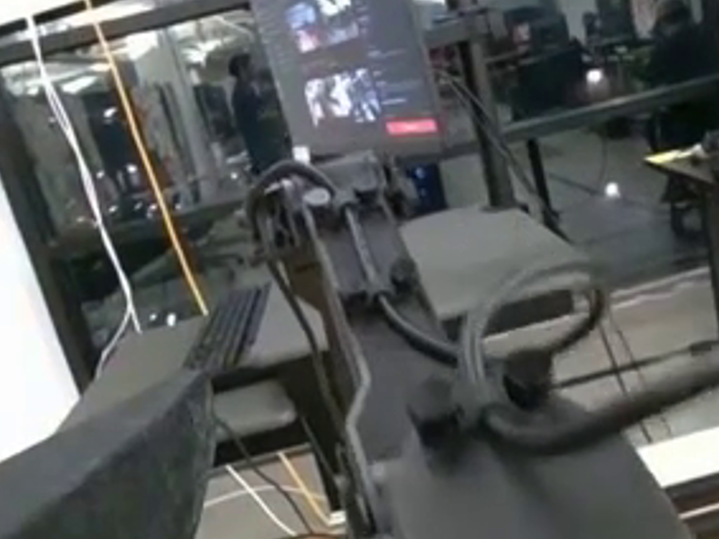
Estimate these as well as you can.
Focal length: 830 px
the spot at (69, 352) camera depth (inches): 147.1
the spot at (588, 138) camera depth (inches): 144.2
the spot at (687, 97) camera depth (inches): 140.6
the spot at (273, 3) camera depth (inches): 52.1
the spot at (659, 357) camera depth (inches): 114.3
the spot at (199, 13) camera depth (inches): 138.8
